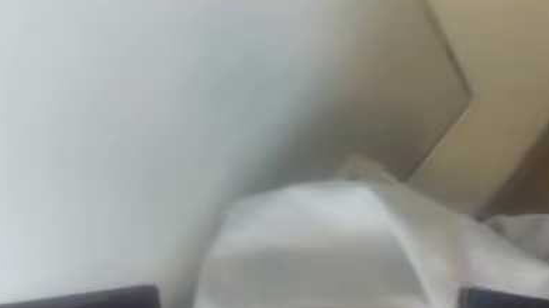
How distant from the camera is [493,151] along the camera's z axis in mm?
1051

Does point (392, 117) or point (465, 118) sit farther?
point (465, 118)

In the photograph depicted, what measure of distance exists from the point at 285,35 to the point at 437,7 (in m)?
0.295

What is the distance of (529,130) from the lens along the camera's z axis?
110.6 centimetres

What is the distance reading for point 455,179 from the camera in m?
1.005

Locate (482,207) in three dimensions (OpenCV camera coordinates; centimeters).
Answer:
(52.4, 13.3, 114.2)

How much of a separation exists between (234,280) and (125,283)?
40.7cm

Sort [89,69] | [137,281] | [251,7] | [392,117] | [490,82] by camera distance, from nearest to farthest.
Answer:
1. [89,69]
2. [251,7]
3. [137,281]
4. [392,117]
5. [490,82]

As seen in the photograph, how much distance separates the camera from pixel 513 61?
0.927m

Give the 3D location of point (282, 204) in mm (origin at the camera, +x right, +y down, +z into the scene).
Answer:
(5, 31, 295)

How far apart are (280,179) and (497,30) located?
20.69 inches

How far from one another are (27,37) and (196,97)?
0.718ft

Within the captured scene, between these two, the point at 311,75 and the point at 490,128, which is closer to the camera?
the point at 311,75

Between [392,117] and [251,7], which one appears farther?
[392,117]

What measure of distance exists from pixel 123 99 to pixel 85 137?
6.1cm

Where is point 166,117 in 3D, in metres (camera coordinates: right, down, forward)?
(-0.129, -0.044, 0.570)

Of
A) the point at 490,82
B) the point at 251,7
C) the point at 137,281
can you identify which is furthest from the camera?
the point at 490,82

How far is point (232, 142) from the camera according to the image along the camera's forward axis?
2.103 feet

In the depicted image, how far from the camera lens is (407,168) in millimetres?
883

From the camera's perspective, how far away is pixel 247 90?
61.4 centimetres

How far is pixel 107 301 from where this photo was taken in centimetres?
8.6

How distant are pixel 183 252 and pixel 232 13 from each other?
33.9cm

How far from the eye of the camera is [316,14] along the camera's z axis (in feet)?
2.022
